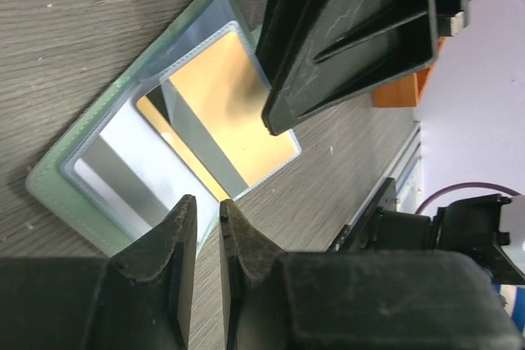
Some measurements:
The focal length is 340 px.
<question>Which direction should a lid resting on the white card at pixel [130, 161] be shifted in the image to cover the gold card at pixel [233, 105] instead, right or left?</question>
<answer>right</answer>
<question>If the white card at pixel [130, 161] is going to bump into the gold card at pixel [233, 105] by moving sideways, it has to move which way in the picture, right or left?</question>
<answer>right</answer>
